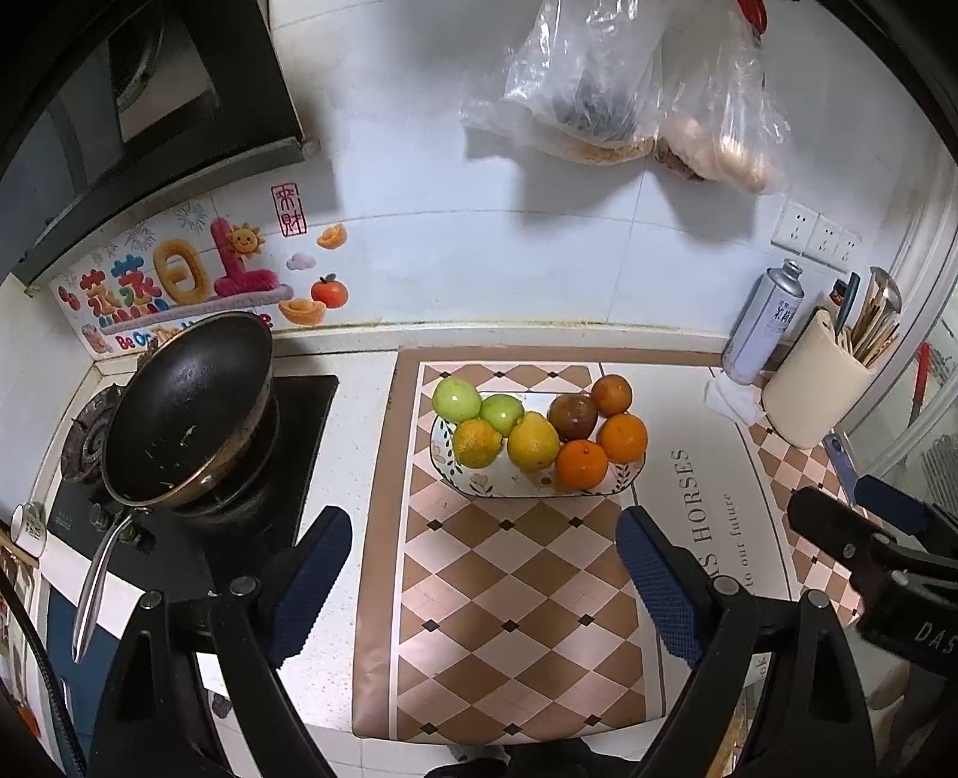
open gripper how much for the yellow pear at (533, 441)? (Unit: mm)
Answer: Around 62 millimeters across.
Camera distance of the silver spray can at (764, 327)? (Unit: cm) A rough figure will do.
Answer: I'd say 46 centimeters.
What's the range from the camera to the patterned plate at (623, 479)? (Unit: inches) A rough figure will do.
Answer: It's about 17 inches away.
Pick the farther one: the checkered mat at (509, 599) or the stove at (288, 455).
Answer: The more distant is the stove.
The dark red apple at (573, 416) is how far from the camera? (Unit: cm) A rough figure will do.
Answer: Around 44 centimeters.
